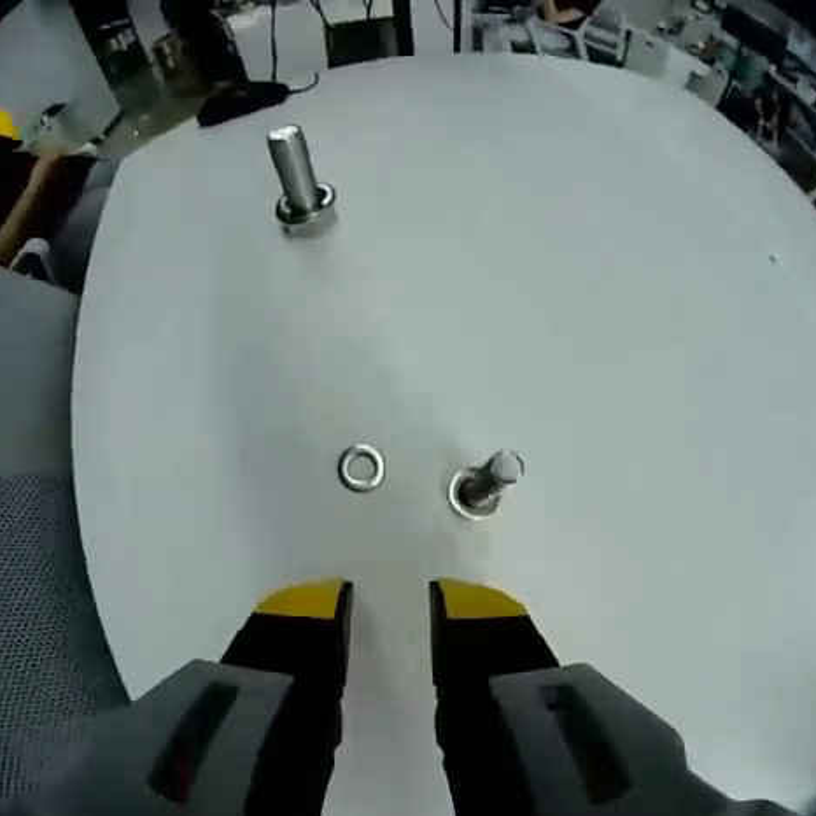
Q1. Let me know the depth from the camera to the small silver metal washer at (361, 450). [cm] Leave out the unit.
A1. 15.1

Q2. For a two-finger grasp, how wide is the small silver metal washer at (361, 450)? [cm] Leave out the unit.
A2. 1.8

